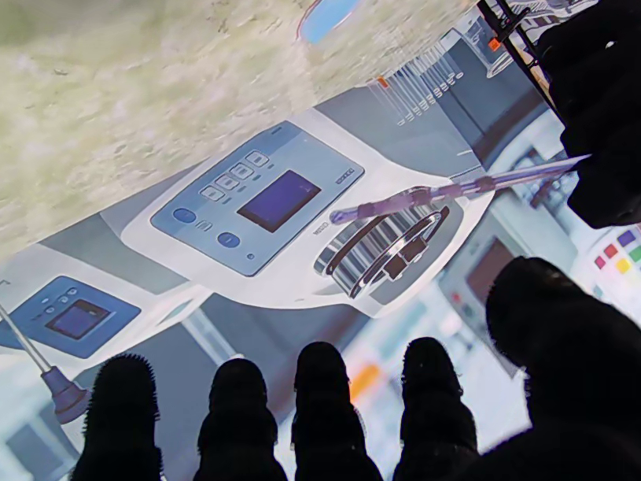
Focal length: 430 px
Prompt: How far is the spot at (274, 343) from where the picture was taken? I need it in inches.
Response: 23.7 in

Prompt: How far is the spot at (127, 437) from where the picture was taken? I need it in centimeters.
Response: 9.4 cm

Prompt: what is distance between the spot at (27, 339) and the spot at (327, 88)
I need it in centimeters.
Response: 54.0 cm

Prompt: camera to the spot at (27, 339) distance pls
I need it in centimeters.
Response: 48.7 cm

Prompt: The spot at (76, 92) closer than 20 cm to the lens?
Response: no

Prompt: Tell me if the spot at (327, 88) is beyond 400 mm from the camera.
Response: yes

